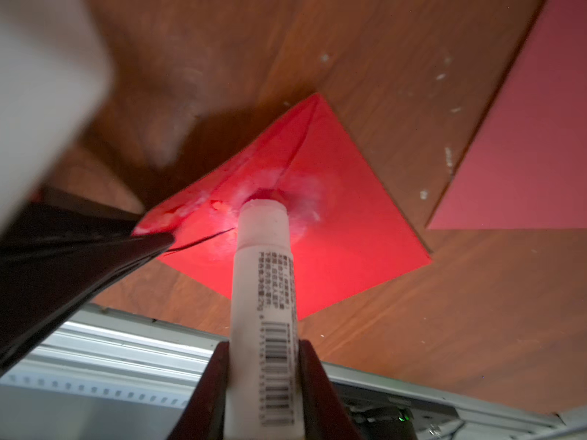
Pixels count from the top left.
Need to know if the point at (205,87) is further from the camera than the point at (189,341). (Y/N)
N
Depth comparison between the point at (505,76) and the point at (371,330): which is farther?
The more distant is the point at (371,330).
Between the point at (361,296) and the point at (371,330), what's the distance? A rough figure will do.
Roughly 45 mm.
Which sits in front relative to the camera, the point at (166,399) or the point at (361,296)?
the point at (361,296)
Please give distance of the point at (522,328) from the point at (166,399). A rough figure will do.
The distance is about 321 mm.
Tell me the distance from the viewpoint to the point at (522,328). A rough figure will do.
I'd estimate 212 mm.
